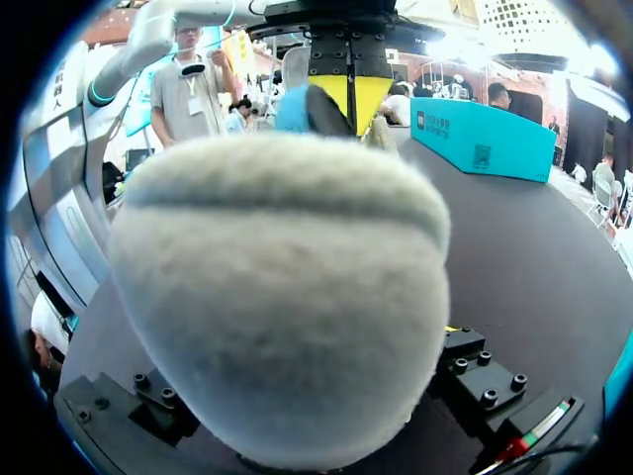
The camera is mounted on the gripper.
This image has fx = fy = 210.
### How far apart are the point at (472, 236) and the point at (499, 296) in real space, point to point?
The distance is about 8.1cm.

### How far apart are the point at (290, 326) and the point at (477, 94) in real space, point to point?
The distance is about 641.0cm.

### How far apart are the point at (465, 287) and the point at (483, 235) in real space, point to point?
The distance is about 8.6cm.

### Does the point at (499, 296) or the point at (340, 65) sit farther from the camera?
The point at (499, 296) sits farther back.

